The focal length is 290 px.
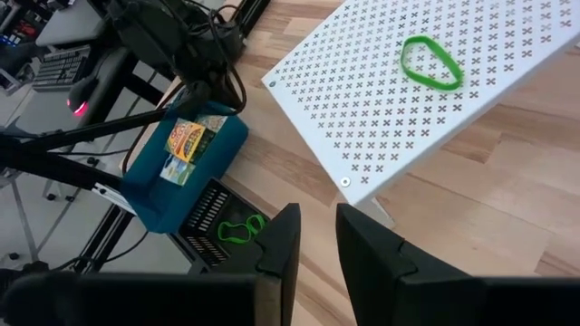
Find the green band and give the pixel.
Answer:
(430, 62)

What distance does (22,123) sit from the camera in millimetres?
1119

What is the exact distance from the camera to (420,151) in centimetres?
24.0

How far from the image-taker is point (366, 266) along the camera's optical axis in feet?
0.244

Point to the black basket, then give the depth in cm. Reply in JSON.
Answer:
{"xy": [213, 217], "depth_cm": 50.2}

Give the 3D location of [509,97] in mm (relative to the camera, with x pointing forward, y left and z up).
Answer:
(353, -265, 81)

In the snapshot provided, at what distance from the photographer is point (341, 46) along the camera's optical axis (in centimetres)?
33.4

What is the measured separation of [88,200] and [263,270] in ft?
9.605

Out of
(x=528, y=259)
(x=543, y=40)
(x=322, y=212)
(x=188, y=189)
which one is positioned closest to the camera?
(x=543, y=40)

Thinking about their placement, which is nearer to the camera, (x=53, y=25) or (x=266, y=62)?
(x=266, y=62)

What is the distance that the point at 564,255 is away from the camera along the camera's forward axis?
27.7 cm

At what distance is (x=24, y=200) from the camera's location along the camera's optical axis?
10.151ft

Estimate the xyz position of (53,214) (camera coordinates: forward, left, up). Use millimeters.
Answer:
(2677, 2151, -450)

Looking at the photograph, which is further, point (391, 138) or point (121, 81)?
point (121, 81)

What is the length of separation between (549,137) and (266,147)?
38.3 cm

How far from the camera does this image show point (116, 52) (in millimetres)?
902

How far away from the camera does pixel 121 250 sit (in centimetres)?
67.6

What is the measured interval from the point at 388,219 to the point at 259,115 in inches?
12.44

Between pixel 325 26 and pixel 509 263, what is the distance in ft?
1.074
